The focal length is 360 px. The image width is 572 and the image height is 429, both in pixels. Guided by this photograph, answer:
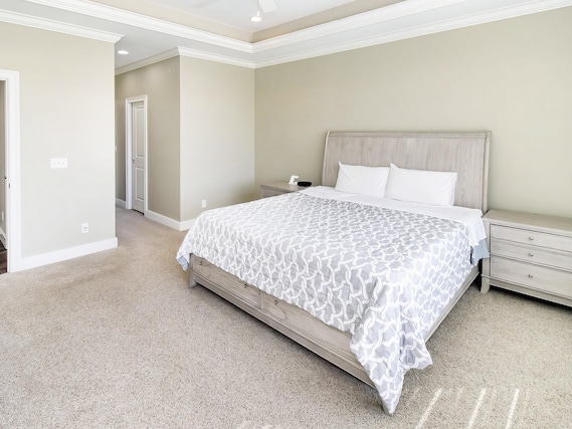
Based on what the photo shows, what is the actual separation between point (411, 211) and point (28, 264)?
405 cm

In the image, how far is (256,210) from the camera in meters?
3.34

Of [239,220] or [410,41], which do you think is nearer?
[239,220]

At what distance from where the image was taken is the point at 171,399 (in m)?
1.97

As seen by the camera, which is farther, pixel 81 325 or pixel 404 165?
pixel 404 165

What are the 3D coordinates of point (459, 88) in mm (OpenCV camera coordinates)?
(1832, -1327, 3832)

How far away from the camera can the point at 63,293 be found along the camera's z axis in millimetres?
3219

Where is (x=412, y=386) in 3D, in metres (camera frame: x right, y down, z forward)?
(0.74, 1.01, 2.13)

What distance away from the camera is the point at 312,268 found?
2.24 m

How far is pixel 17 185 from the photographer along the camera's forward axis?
3616 mm

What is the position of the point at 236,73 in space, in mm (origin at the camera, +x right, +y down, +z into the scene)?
(-802, -2281, 5752)

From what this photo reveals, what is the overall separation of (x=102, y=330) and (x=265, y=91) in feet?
14.6

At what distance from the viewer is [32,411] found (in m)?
1.84

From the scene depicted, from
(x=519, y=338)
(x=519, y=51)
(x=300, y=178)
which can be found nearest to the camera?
(x=519, y=338)

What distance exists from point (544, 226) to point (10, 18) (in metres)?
5.24

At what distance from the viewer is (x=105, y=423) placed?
70.1 inches

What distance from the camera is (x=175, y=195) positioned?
17.7ft

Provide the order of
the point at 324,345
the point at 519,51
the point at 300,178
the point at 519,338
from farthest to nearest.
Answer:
the point at 300,178, the point at 519,51, the point at 519,338, the point at 324,345

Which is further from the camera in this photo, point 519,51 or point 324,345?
point 519,51

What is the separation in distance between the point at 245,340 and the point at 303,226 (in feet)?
3.13

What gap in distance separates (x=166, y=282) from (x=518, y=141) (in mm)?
3717

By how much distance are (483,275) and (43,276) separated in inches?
171

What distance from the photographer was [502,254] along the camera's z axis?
3249mm
